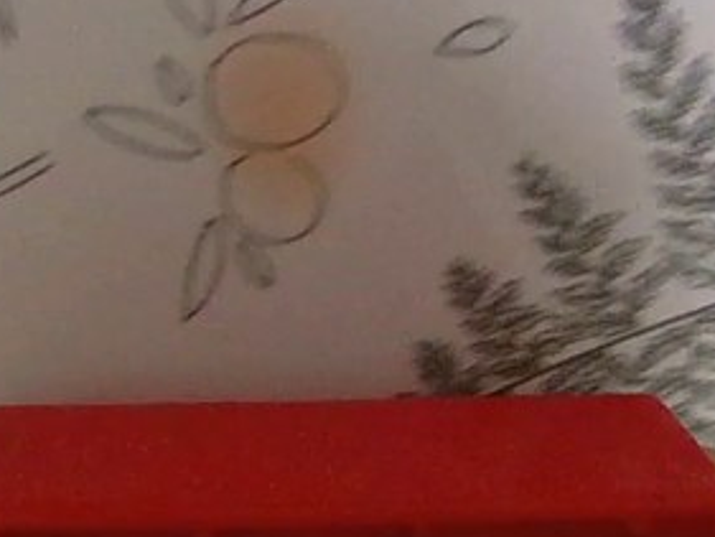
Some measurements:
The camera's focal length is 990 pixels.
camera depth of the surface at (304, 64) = 9.2 centimeters.
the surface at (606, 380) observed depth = 10.3 centimeters.
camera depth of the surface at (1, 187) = 9.2 centimeters.
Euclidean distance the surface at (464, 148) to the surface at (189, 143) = 2.6 centimeters.
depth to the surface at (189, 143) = 9.3 centimeters.
